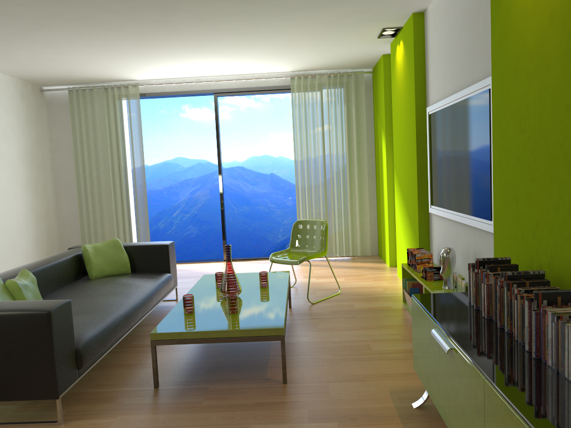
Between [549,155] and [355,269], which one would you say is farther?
[355,269]

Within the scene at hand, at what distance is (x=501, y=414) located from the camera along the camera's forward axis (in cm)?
147

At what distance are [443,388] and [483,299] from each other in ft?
1.42

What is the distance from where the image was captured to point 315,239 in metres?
5.15

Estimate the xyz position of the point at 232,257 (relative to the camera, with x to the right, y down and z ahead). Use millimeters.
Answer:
(-1447, 1175, 13441)

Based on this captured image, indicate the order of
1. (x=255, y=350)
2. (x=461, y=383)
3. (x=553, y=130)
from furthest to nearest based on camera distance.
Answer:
(x=255, y=350), (x=553, y=130), (x=461, y=383)

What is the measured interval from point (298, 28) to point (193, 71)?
2.15 m

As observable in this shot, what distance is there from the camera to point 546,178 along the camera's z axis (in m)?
2.17

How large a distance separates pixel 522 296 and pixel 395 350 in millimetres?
1698

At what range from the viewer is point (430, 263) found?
4134mm

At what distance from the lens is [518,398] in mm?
1451

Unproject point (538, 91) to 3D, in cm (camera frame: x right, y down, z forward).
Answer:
(113, -55, 221)

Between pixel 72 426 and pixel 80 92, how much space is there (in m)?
5.45

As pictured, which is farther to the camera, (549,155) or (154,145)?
(154,145)

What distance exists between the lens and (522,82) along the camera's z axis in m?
2.35

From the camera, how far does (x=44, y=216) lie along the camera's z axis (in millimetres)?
6884

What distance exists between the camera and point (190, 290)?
13.2 feet

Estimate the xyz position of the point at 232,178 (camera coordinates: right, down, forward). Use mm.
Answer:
(-1414, -965, 13273)

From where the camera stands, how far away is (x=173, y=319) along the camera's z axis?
3.25 metres

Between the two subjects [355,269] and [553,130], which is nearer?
[553,130]

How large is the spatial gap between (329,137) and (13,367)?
5106 mm

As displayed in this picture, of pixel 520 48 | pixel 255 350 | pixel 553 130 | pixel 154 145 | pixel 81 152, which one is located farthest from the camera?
pixel 154 145

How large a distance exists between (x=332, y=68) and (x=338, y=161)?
126 centimetres
